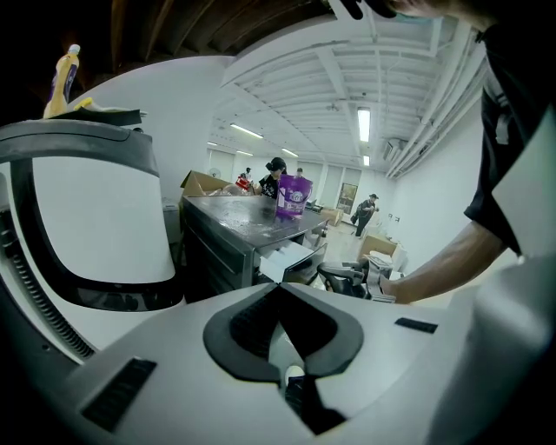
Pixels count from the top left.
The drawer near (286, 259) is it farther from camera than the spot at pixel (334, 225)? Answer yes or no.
no

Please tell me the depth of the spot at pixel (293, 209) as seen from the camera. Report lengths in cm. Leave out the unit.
58.0

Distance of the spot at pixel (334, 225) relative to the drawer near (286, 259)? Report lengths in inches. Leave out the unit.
195.0

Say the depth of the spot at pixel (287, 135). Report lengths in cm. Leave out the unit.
379.4

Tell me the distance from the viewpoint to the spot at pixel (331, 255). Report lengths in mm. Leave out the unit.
2491

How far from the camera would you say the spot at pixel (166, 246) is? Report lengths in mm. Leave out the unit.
292

